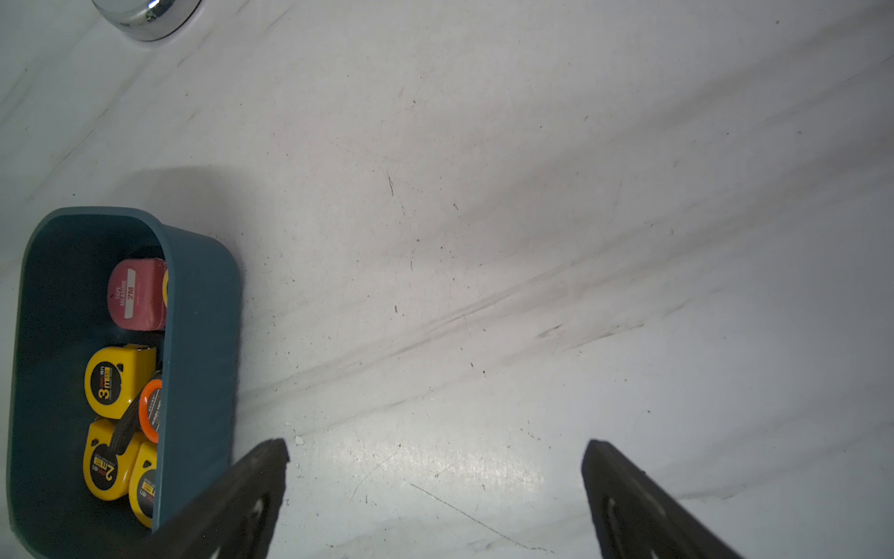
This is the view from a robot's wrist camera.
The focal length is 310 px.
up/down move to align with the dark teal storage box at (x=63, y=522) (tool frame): 199 mm down.
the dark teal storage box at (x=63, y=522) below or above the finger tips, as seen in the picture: Below.
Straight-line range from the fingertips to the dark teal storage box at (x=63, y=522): 380 mm.
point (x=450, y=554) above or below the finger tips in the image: Below.
